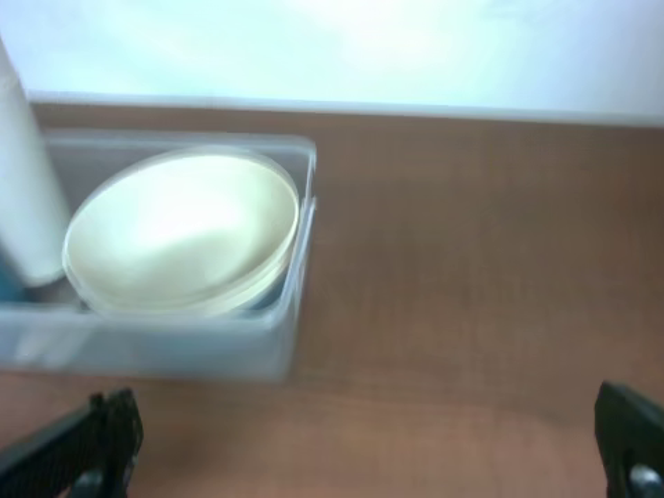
**Question:** In image terms, is the container at (x=17, y=336) left of the end effector?
**Answer:** yes

**Question:** Report the depth value at the container at (x=17, y=336).
**Answer:** 30.2 cm

